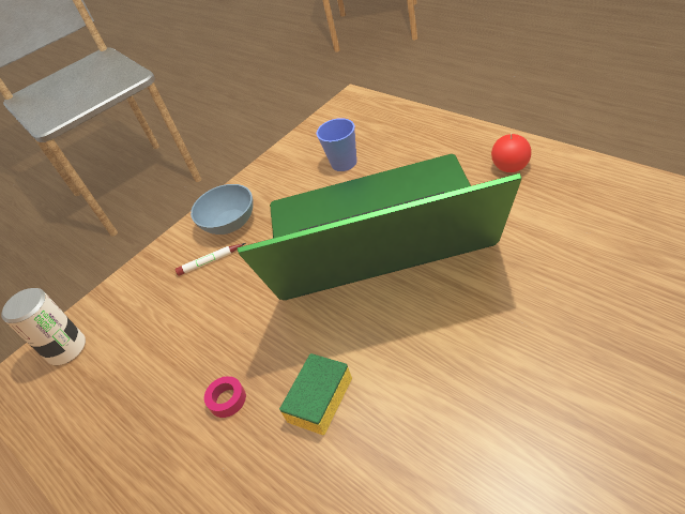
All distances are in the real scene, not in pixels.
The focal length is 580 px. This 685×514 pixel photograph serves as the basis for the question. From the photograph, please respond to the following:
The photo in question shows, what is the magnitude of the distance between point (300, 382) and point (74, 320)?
0.464 meters

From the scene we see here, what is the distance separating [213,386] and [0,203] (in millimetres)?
2147

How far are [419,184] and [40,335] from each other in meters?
0.657

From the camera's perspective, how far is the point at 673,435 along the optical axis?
65.5cm

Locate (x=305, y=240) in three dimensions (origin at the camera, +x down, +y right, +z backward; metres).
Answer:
(-0.021, -0.046, -0.720)

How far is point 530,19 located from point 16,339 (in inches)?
97.26

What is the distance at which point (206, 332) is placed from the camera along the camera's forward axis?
913mm

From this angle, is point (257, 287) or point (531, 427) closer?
point (531, 427)

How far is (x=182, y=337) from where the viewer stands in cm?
91.6

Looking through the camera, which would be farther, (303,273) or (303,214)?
(303,214)

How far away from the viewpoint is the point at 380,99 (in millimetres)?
1268

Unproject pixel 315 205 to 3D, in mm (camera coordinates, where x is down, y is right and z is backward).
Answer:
(-94, -50, -1050)

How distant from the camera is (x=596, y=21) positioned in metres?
2.502

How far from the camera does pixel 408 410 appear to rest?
2.453 feet

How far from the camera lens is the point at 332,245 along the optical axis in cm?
75.7

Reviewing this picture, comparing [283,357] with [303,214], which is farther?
[303,214]

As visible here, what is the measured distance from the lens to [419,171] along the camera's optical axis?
1052 mm
